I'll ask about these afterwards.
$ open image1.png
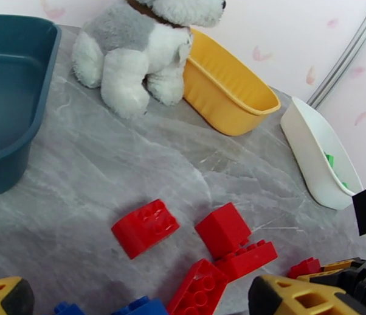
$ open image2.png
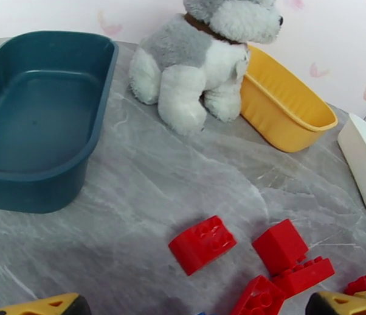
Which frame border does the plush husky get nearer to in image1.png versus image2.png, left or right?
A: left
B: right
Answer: A: left
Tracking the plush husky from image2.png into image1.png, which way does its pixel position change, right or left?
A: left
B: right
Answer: A: left
